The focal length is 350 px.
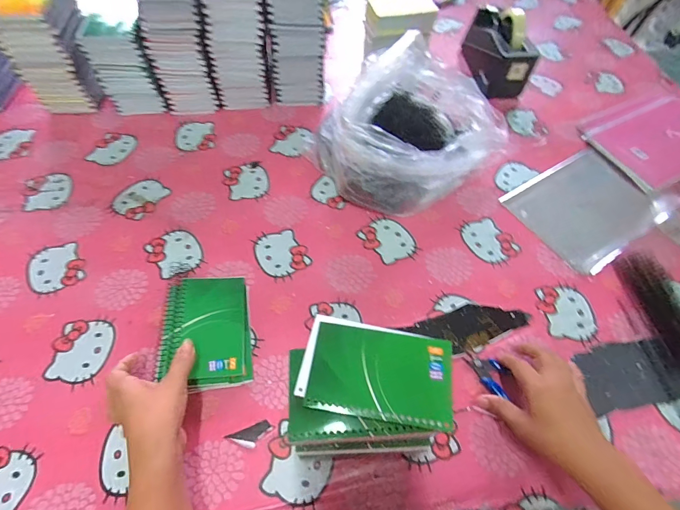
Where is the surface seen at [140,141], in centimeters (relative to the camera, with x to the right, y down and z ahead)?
(-36.6, -20.9, 64.6)

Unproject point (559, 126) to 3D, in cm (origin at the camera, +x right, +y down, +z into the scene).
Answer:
(43.2, -25.2, 69.2)

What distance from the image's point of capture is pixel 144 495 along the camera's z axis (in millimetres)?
287

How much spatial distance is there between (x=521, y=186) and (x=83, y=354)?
2.280 feet

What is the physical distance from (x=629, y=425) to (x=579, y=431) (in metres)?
0.139

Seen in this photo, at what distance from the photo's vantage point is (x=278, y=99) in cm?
69.9

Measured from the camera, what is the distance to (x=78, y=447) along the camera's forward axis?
38.6 cm

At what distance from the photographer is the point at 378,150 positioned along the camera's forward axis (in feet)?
1.602

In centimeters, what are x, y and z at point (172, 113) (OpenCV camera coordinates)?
(-32.5, -27.5, 68.0)

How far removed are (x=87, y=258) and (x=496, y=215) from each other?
62.8cm

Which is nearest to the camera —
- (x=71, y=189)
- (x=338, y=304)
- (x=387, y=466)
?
(x=387, y=466)

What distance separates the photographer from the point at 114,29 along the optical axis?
1.842ft

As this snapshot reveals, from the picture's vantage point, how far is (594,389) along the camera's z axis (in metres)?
0.430

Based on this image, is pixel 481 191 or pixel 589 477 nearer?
pixel 589 477

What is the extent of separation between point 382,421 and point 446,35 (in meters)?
0.933

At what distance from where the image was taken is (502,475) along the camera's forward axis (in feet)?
1.257

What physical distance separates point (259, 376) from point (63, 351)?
25.1cm

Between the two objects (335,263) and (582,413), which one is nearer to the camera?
(582,413)

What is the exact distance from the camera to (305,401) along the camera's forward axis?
31.0cm

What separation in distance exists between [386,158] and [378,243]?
12.6 cm

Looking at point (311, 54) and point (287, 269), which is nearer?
point (287, 269)

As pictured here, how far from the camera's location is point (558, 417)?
341 millimetres

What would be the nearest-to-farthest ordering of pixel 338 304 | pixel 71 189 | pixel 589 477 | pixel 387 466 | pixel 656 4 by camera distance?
pixel 589 477 < pixel 387 466 < pixel 338 304 < pixel 71 189 < pixel 656 4
